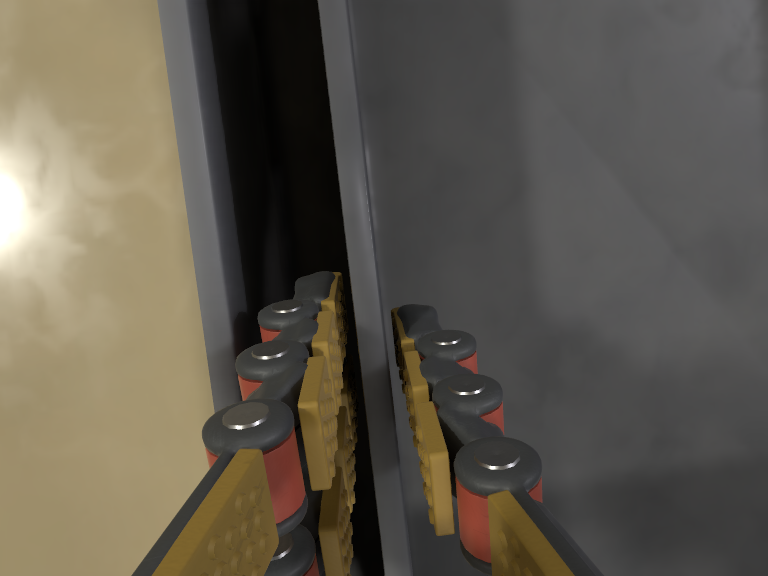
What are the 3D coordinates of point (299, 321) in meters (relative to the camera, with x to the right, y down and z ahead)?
(-0.020, 0.008, 0.143)

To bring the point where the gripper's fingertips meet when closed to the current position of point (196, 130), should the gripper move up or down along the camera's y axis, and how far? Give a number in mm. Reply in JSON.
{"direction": "up", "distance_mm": 59}

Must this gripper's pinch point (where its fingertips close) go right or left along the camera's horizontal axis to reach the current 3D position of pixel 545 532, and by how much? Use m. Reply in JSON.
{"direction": "right", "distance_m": 0.026}

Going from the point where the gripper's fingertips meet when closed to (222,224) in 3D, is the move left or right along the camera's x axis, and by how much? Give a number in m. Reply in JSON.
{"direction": "left", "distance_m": 0.038}

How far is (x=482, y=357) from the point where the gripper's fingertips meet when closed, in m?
0.13

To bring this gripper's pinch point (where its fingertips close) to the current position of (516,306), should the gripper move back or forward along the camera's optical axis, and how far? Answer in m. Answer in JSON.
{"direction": "forward", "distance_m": 0.118}

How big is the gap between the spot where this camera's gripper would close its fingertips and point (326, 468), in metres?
0.06

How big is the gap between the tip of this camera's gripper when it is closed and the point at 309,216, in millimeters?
125

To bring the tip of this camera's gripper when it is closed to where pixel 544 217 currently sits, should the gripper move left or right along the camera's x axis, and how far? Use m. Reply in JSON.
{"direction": "right", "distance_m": 0.077}

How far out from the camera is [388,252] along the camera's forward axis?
0.911 ft

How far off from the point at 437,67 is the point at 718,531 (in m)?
0.26

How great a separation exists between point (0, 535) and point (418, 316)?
9.07 inches

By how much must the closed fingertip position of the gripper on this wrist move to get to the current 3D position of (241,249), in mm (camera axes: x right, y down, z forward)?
(-38, -32, 8)

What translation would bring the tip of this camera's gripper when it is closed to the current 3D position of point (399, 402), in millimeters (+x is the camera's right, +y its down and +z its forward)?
(10, 32, 115)

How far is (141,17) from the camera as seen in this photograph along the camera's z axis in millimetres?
267

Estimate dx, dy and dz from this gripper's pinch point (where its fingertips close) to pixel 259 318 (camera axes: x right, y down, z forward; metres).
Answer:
(-0.027, -0.014, -0.020)

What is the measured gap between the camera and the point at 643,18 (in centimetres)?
28.4

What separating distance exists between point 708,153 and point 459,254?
5.08 inches

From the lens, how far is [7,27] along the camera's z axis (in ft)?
0.86

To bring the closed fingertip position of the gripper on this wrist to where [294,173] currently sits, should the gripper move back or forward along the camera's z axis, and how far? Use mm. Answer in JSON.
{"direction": "forward", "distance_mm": 108}
